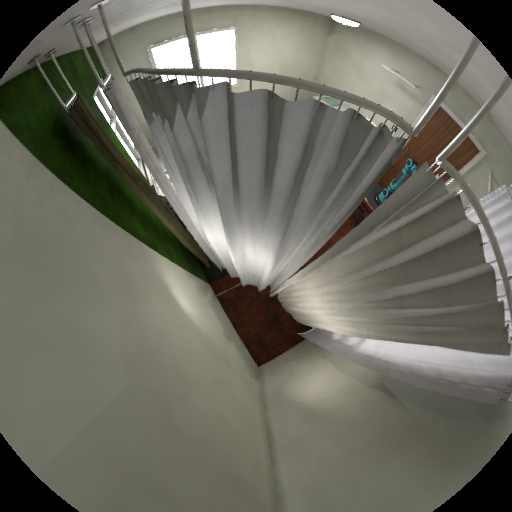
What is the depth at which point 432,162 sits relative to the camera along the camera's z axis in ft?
4.84

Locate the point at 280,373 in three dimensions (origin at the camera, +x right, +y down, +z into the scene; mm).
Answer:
(232, 1111, 1521)

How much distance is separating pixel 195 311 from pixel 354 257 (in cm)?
93.8

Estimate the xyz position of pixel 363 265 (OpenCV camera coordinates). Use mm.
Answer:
(308, 27, 475)

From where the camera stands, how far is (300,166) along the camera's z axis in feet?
1.00

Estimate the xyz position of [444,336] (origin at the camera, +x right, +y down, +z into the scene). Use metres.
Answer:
(0.506, 0.216, 0.284)

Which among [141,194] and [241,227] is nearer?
[241,227]

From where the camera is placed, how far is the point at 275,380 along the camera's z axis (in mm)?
1420

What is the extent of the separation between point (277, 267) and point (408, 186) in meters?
0.89

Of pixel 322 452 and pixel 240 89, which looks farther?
pixel 240 89

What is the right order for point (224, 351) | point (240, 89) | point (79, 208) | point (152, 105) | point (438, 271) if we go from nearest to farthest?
point (438, 271), point (152, 105), point (79, 208), point (224, 351), point (240, 89)

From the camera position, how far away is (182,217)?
931 millimetres

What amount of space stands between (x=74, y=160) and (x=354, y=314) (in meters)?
1.21

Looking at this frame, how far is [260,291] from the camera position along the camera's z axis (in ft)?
7.49

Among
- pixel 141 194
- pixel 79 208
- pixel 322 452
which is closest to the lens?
pixel 79 208

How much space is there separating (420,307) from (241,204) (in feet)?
1.76

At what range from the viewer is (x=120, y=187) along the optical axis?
751mm

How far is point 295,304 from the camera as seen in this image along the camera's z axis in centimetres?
152.3

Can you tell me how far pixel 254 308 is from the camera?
7.296 feet

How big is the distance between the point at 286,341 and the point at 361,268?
1918mm

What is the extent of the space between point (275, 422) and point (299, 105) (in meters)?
1.33

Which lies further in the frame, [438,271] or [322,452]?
[322,452]

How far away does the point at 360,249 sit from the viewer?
49.1cm
